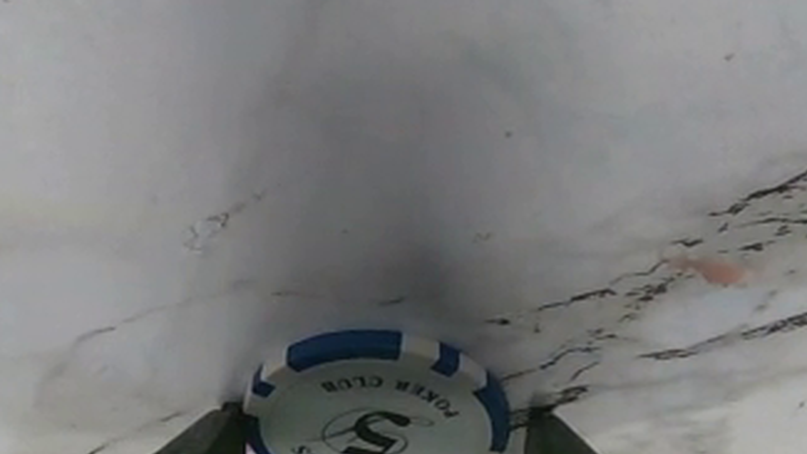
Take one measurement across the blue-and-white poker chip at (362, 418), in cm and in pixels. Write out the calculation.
Physical span ≈ 3.8 cm
Opposite edges: (247, 418), (507, 418)
Span in the image = 507 − 247 = 260 px
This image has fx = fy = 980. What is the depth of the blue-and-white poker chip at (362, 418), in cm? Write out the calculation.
Depth = focal length × physical span ÷ span in the image = 980 × 3.8 ÷ 260 = 14.3 cm
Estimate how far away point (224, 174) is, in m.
0.115
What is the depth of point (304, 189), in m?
0.116
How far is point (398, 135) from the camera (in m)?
0.110
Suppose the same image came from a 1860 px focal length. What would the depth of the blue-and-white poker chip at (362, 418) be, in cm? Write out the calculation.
Depth = focal length × physical span ÷ span in the image = 1860 × 3.8 ÷ 260 = 27.2 cm
